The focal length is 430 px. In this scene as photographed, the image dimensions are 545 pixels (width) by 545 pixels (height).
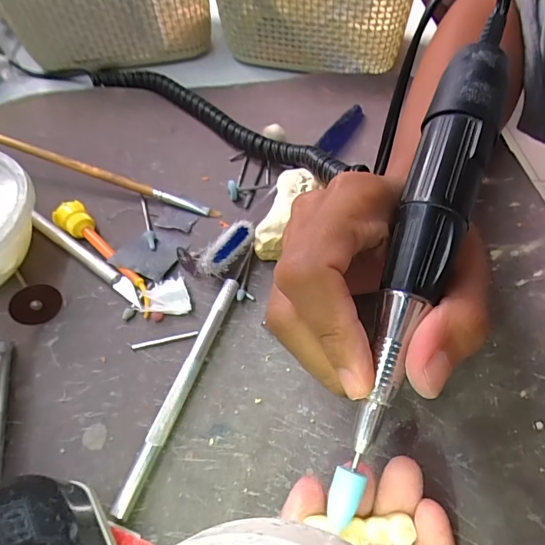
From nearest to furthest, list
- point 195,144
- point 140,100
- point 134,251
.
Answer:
point 134,251
point 195,144
point 140,100

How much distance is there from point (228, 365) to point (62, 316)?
0.09m

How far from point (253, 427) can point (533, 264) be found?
7.26 inches

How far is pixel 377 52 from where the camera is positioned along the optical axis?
338mm

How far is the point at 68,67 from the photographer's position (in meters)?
0.38

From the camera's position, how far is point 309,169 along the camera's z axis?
0.25 metres

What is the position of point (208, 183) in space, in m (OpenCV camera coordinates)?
(-0.042, -0.060, 0.294)

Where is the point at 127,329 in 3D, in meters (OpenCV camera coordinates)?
(-0.075, 0.029, 0.232)

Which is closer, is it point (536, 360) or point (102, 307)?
point (536, 360)

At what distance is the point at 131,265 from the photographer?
0.25 m

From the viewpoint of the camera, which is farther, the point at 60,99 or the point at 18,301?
the point at 60,99

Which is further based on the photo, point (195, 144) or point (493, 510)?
point (195, 144)

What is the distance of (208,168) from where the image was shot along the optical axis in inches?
11.90

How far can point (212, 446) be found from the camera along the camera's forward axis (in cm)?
19.5

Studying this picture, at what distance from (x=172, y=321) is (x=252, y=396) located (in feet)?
0.20

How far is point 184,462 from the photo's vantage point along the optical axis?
192mm

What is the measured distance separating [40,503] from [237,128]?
244mm

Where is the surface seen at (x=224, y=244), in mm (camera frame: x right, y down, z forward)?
(-25, -16, 236)

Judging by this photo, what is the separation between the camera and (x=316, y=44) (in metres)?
0.34

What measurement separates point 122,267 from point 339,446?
148 mm

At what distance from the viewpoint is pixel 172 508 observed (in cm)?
18.2

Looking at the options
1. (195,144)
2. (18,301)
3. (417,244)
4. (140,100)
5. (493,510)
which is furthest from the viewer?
(140,100)

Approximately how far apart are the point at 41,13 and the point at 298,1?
0.19 m
